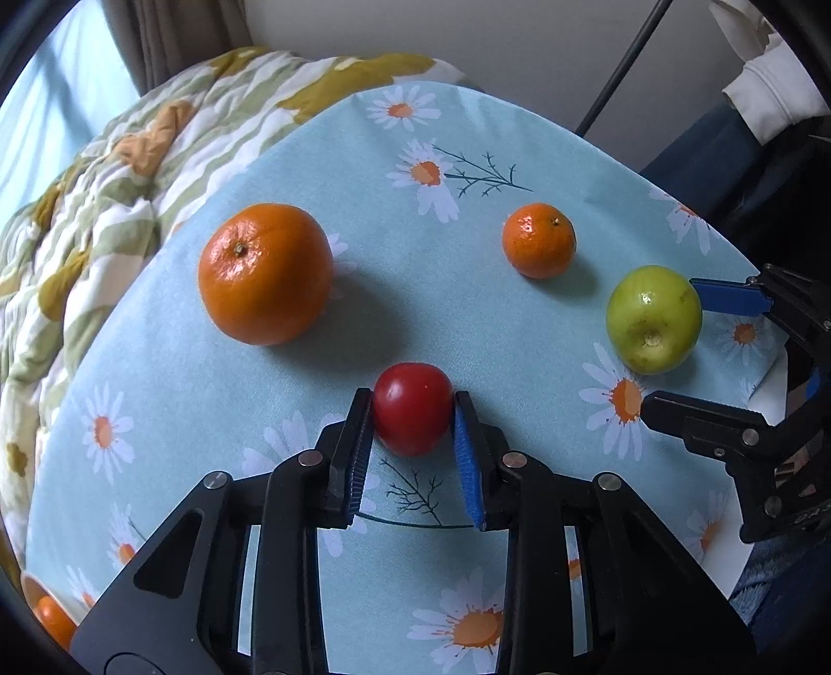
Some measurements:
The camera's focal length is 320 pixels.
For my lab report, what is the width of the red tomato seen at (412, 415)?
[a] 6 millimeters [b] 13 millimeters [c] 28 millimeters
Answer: [c]
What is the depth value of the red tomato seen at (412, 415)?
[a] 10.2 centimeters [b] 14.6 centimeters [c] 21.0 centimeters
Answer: [a]
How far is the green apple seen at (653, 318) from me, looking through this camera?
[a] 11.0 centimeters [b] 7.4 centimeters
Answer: [a]
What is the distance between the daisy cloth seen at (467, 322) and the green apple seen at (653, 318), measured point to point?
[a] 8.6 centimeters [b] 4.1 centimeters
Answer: [a]
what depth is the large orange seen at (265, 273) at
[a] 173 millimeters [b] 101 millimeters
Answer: [b]
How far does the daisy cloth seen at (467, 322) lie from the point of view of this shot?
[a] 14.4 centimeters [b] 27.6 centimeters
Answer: [a]
